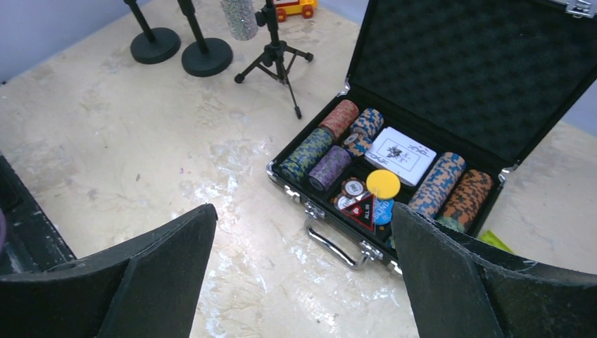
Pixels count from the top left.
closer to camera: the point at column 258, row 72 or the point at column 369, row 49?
the point at column 369, row 49
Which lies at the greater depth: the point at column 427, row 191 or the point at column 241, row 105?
the point at column 241, row 105
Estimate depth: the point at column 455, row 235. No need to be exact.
approximately 10 centimetres
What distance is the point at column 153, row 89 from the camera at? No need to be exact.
approximately 62 centimetres
